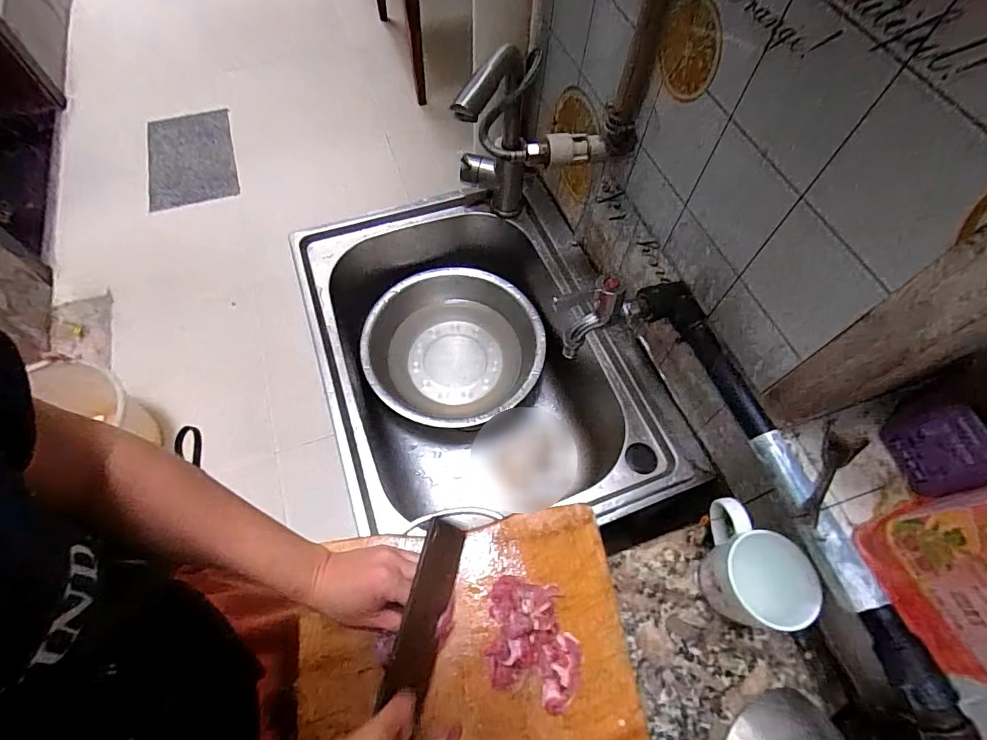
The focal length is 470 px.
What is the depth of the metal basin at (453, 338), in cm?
77.5
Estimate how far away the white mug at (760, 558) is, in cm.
44.9
